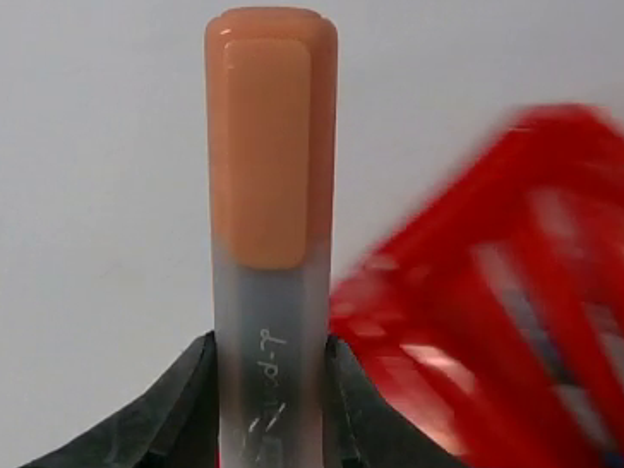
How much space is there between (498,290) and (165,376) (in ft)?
0.824

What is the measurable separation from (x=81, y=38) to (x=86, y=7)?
0.027 m

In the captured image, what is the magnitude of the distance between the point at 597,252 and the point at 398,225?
3.80 inches

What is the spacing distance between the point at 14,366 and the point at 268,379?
0.366 meters

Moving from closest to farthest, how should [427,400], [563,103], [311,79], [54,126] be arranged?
[311,79] < [427,400] < [563,103] < [54,126]

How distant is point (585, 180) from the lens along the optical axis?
0.319 meters

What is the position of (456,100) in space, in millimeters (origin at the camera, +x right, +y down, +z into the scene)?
(81, -75, 384)

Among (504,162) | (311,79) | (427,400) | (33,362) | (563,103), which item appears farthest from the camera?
(33,362)

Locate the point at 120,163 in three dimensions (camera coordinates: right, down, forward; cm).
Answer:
(-13.0, -4.7, 45.7)

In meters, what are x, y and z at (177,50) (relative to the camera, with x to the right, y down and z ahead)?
(-0.094, -0.127, 0.471)

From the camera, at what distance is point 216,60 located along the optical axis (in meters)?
0.114

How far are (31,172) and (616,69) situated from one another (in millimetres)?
386

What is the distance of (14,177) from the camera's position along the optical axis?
19.27 inches

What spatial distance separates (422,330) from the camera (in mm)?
273

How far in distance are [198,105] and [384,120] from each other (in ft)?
0.429

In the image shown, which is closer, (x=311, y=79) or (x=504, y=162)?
(x=311, y=79)

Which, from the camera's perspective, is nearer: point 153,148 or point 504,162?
point 504,162

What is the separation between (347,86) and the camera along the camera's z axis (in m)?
0.412

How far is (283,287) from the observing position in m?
0.123

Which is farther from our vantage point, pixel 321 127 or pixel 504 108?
pixel 504 108

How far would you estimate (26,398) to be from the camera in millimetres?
424

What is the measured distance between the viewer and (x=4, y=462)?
415mm

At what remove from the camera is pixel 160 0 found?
1.617ft
